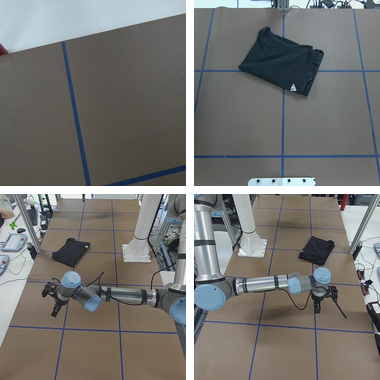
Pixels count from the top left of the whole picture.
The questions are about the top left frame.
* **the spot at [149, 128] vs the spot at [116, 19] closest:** spot at [149, 128]
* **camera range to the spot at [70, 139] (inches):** 16.4
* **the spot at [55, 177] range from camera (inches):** 15.2
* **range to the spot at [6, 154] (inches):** 16.4
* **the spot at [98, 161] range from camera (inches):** 15.4
